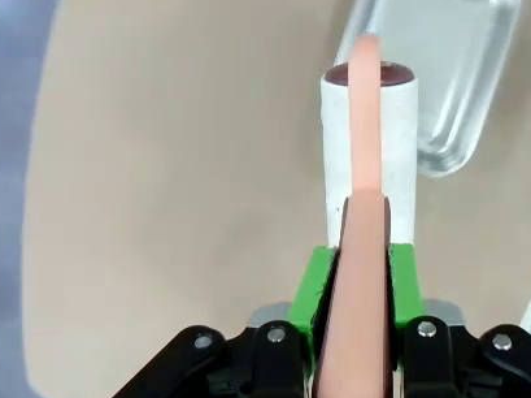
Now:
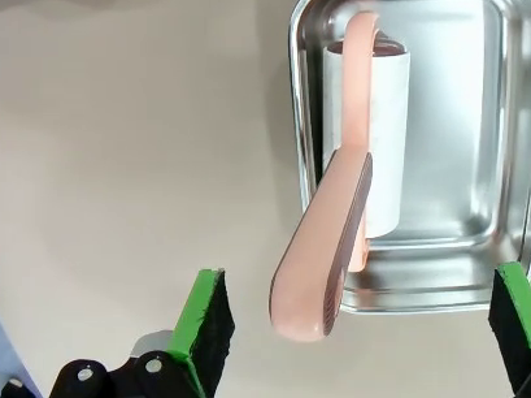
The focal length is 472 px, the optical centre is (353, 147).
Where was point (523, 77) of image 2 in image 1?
[497, 35]
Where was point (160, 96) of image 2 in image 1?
out of view
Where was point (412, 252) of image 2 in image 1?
hidden
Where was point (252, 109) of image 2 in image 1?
[326, 6]
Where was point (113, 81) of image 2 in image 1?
out of view
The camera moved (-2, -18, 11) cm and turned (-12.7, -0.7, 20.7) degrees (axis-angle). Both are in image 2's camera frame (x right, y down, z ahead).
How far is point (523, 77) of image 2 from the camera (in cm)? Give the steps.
Same point in image 1: (497, 35)
Lens distortion: too large to triangulate
Depth by eye ≈ 24.4 cm
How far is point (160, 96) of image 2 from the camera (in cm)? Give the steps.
Same point in image 1: out of view, so can't triangulate
Depth by eye ≈ 27.6 cm
